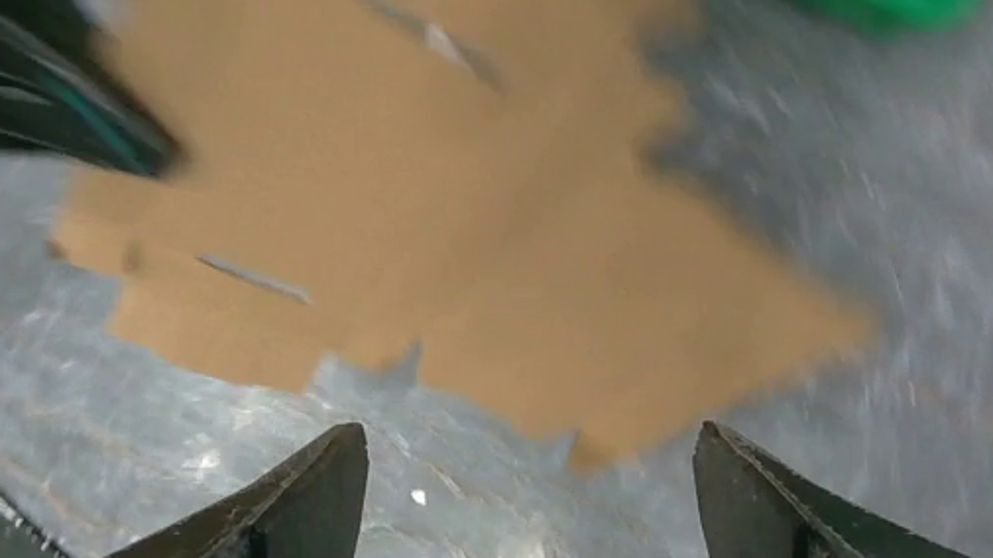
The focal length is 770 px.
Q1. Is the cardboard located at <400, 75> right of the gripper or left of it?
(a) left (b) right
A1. a

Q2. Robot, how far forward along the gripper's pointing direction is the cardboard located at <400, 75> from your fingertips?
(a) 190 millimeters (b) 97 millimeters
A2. b

